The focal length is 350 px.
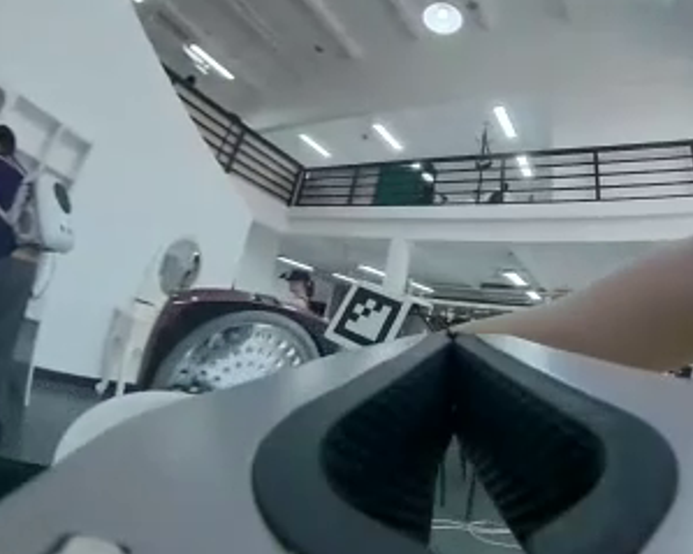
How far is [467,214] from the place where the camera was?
431.1 cm

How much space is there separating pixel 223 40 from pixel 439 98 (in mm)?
5138

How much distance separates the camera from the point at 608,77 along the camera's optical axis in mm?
3706

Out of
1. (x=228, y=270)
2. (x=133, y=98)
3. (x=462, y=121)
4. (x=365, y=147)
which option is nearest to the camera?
(x=133, y=98)

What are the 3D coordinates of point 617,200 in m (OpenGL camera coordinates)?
(3.053, 0.708, -3.167)

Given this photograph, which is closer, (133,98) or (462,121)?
(133,98)

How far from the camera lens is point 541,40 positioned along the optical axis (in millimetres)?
4265

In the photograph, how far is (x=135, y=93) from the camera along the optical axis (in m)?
2.885

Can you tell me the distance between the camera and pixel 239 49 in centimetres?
698.8

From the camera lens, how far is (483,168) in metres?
4.922

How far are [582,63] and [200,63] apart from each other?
8.150 meters

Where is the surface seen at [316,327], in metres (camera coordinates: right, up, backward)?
(-0.042, -0.070, -0.512)

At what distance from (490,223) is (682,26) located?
181.79 inches

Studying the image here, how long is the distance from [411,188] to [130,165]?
388.0 cm

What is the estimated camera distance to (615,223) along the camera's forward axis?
3.215 m

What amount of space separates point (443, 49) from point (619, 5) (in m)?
3.288

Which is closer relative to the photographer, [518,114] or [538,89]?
[538,89]

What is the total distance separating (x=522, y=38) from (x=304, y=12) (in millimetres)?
4206

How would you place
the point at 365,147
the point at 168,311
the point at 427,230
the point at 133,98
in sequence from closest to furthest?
the point at 168,311 < the point at 133,98 < the point at 427,230 < the point at 365,147

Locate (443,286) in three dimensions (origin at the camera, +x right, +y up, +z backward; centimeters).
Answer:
(235.9, -29.1, -862.9)

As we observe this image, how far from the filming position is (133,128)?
2951 mm

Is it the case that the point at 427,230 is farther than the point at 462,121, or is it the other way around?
the point at 462,121

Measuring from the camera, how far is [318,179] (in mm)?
6715
